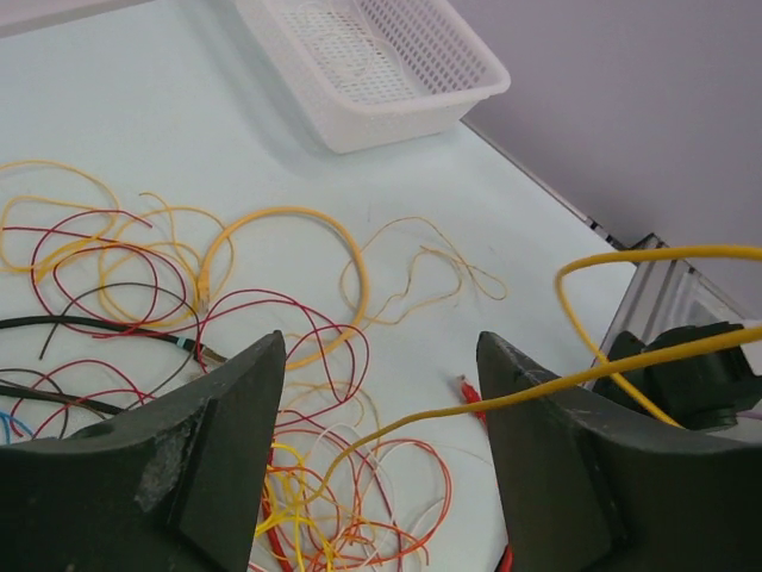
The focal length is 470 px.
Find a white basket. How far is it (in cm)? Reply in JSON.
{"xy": [379, 72], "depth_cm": 65.6}
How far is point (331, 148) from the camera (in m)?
0.54
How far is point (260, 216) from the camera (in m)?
0.47
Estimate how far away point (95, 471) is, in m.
0.05
